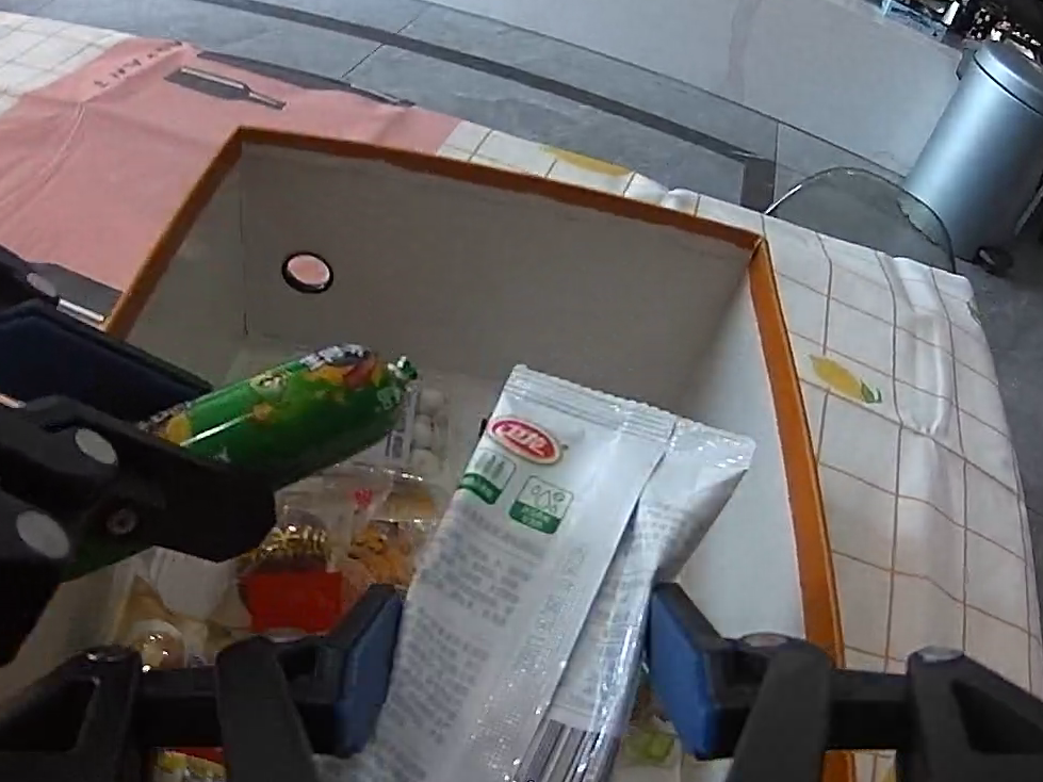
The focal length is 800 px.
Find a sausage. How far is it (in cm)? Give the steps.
Position in the image: (294, 411)
Edges: (268, 368), (311, 475)
Apparent span = √((311 - 268)² + (475 - 368)²) = 115 px
Real span ≈ 2.2 cm
Distance from the camera = focal length · real span / apparent span = 800 · 2.2 / 115 = 15.3 cm
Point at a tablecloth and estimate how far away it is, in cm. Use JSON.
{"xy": [912, 379], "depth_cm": 44.0}
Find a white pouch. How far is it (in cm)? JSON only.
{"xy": [539, 550], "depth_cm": 15.2}
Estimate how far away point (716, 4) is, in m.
1.42
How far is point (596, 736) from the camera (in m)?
0.13
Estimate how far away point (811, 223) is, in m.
1.32
